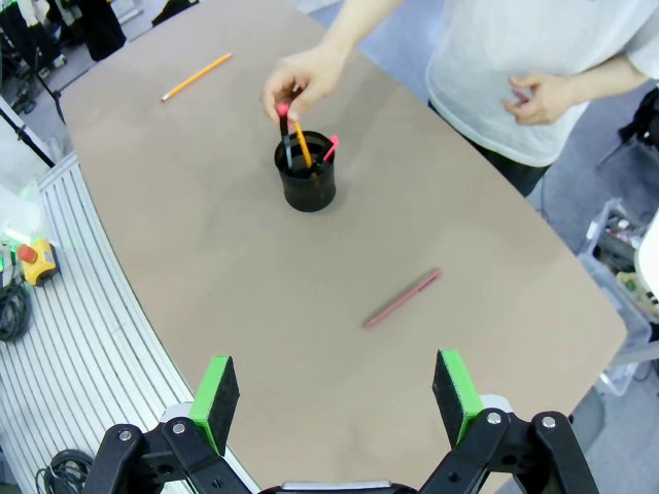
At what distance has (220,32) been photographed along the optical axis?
2.425 ft

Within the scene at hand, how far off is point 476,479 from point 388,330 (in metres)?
0.45

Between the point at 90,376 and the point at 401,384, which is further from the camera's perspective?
the point at 90,376

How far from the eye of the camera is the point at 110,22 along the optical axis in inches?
56.97

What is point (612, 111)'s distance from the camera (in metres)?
1.81

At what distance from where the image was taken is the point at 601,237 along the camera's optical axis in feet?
4.29

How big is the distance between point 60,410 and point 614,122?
2.90 metres

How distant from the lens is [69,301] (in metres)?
0.68

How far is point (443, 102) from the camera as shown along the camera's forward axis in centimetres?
74.0

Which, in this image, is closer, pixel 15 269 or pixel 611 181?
pixel 15 269

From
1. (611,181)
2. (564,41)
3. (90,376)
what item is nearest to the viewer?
(564,41)

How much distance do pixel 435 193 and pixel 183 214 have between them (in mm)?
411

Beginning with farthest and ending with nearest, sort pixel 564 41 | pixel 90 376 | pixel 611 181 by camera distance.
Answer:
pixel 611 181 > pixel 90 376 > pixel 564 41

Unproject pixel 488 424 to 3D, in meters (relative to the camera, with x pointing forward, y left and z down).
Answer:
(0.086, -0.042, 0.044)

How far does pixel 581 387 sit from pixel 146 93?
985mm

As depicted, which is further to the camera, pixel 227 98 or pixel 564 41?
pixel 227 98

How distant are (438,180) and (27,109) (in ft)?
9.52

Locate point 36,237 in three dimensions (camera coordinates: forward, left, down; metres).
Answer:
(0.713, 0.711, -0.049)

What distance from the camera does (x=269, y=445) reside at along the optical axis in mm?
467

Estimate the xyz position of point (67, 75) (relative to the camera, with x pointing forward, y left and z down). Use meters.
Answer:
(2.048, 1.934, -1.343)

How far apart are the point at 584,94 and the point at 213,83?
0.69m

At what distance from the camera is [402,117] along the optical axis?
24.95 inches

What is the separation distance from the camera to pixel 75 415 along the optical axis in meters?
0.60
